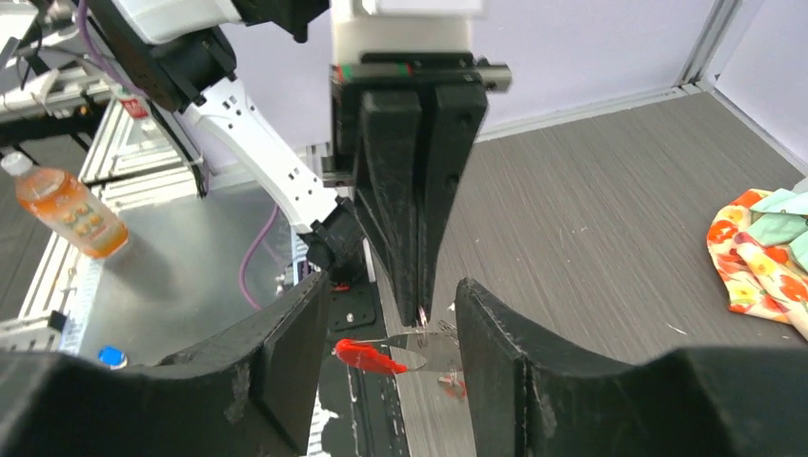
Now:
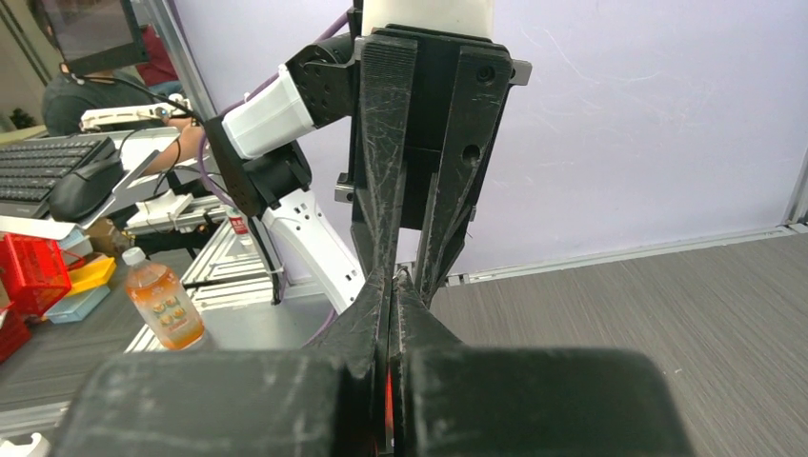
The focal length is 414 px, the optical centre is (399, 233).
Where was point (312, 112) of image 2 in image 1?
[238, 7]
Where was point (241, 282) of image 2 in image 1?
[154, 174]
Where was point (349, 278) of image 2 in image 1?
[292, 177]
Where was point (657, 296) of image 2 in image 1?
[571, 162]
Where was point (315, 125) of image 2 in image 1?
[244, 21]
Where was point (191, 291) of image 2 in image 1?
[96, 190]
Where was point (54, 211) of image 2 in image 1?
out of view
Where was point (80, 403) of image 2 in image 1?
on the gripper
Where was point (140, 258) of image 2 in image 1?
[26, 166]
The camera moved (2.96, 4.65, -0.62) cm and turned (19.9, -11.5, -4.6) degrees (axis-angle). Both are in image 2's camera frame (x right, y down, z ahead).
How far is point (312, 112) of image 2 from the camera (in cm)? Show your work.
In image 1: (238, 7)
Lens distortion: small
Corrected for the turn = (238, 7) rotated by (-19.9, 11.5, 4.6) degrees = (351, 169)
Disparity in y = 169 − 112 = 57 px
Pixels from centre = 169 − 233 = -64 px
Depth = (focal length × move down − pixels from centre × move ahead) / disparity = (414 × 4.65 − (-64) × (-0.62)) / 57 = (1925.1 − 39.68) / 57 = 1885.42 / 57 = 33.1 cm
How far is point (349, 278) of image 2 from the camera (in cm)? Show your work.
In image 1: (292, 177)
Lens distortion: small
Corrected for the turn = (292, 177) rotated by (-19.9, 11.5, 4.6) degrees = (376, 317)
Disparity in y = 317 − 278 = 39 px
Pixels from centre = 317 − 233 = 84 px
Depth = (focal length × move down − pixels from centre × move ahead) / disparity = (414 × 4.65 − 84 × (-0.62)) / 39 = (1925.1 − (-52.08)) / 39 = 1977.18 / 39 = 50.7 cm
